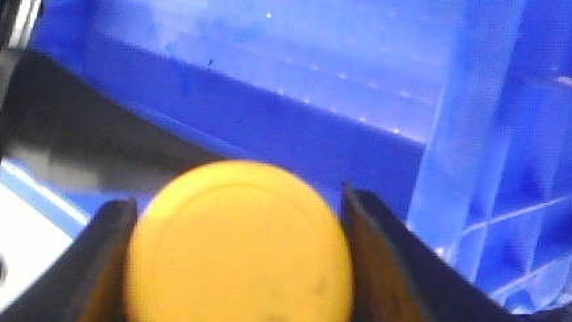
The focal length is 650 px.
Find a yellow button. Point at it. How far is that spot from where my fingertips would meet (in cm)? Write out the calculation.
Where the fingertips would meet: at (243, 246), depth ≈ 11.7 cm
Yellow button: at (240, 290), depth ≈ 9.5 cm
Ahead = object depth − fingertip depth = 9.5 − 11.7 = -2.2 cm
Right of the fingertips ≈ -0.1 cm
Down from the fingertips ≈ 0.1 cm
Total distance = √(ahead² + right² + down²) = √((-2.2)² + (-0.1)² + 0.1²) = 2.2 cm
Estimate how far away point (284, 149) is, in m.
0.41
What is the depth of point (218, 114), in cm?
44.9
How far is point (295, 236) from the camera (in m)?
0.10
